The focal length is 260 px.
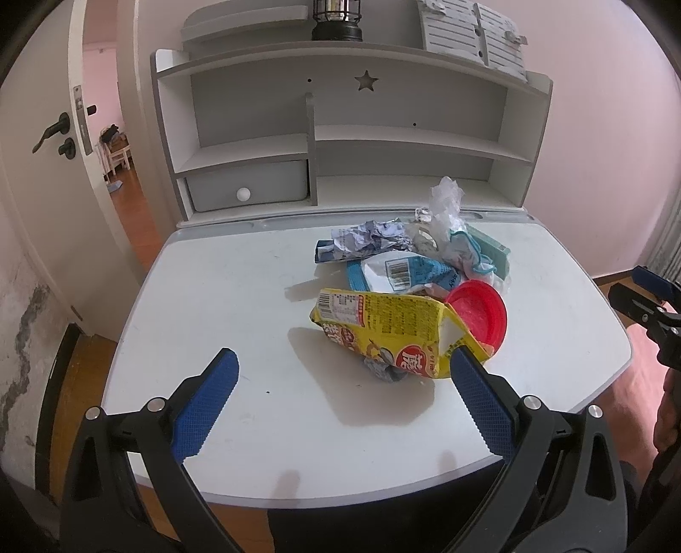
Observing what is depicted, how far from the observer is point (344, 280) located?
1.074ft

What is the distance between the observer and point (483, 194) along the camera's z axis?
1.764 feet

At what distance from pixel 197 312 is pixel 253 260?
111mm

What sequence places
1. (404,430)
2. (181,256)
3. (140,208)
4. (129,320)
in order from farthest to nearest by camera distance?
(140,208)
(181,256)
(129,320)
(404,430)

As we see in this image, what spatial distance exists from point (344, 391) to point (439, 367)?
93 millimetres

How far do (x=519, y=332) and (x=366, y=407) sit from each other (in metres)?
0.21

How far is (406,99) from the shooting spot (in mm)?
455

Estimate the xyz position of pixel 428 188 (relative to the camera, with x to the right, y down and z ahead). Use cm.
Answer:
(19.0, -19.1, 53.7)

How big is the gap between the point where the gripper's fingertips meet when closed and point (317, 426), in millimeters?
120

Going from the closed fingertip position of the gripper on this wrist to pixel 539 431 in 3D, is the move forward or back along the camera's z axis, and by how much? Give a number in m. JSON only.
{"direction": "back", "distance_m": 0.084}

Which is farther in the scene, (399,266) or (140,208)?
(140,208)

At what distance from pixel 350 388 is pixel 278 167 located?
364mm

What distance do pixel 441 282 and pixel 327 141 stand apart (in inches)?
11.22

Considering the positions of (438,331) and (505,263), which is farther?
(505,263)

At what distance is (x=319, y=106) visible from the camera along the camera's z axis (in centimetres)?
45.4

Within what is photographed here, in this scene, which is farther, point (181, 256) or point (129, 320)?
point (181, 256)

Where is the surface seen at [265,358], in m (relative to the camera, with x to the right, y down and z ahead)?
(-0.078, 0.085, 0.247)

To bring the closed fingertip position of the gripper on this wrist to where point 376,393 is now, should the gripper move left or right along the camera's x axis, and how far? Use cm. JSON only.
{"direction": "right", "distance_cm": 3.1}

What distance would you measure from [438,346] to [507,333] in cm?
16.0

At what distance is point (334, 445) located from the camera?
18.6 cm

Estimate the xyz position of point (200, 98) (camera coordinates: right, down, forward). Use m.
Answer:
(-0.295, -0.366, 0.391)

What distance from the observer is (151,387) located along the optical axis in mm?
206

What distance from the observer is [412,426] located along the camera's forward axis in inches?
7.73

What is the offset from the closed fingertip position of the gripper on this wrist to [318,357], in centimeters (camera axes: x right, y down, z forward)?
(-2.4, 4.7, 11.9)

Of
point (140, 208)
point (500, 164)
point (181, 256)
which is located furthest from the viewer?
point (140, 208)

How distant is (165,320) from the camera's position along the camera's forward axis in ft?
0.89

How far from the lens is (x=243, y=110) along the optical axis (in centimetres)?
43.2
